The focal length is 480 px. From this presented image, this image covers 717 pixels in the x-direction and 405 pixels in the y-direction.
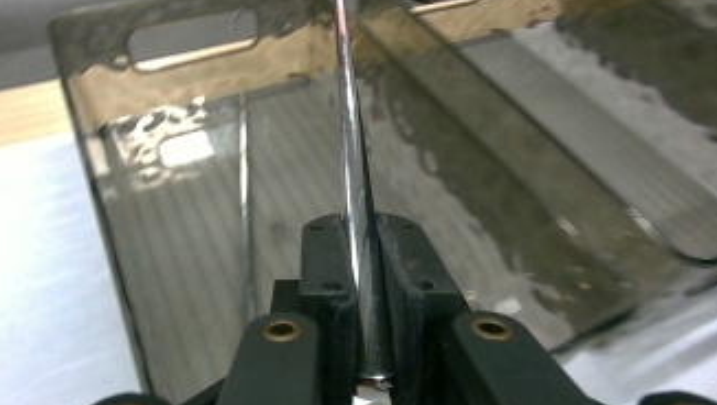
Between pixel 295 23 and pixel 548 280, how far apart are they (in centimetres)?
22.4

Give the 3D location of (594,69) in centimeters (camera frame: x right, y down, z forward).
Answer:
(16.9, -9.5, 36.1)

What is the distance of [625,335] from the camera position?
9.44 inches

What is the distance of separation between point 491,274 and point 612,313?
0.233 ft

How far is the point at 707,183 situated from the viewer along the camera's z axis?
0.31 m

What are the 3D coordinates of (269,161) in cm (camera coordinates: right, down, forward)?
(-5.5, -2.5, 29.0)

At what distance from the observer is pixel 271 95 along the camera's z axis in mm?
333

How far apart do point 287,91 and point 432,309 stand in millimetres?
284

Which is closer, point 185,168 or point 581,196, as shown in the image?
point 581,196

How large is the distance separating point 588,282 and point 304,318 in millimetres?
138

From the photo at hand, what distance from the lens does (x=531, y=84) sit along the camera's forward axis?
0.37m

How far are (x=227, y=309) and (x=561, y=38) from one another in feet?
1.05

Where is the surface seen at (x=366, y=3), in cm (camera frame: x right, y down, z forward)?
(0.4, -13.1, 32.0)

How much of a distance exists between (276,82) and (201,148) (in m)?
0.08

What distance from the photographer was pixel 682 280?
18.5 centimetres

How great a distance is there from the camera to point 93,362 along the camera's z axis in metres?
0.20

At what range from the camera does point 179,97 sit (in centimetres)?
31.3

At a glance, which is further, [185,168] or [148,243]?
[185,168]

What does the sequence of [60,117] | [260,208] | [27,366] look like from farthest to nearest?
[60,117]
[260,208]
[27,366]

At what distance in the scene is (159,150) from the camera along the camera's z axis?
287 mm

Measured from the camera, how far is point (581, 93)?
37.1 centimetres

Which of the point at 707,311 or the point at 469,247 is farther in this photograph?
the point at 707,311

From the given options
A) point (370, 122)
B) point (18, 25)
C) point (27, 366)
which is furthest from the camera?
point (18, 25)
